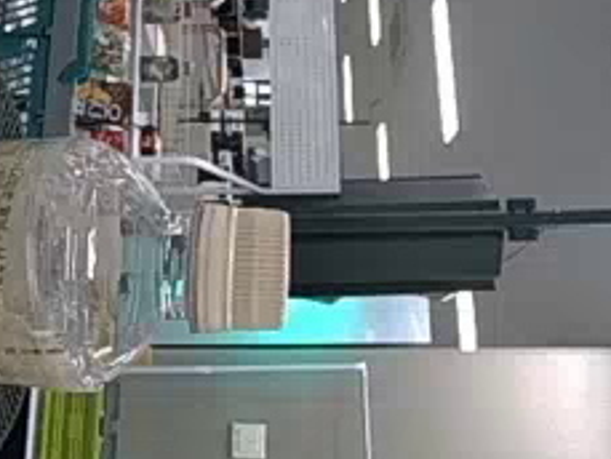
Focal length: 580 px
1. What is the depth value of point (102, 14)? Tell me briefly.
It's 1.7 meters away.
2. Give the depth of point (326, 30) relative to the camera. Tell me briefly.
Its depth is about 1.8 meters.
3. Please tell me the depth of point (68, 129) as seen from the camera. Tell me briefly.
It's roughly 0.6 meters from the lens.
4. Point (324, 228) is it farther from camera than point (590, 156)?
no
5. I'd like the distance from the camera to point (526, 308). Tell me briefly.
It's about 3.4 meters away.
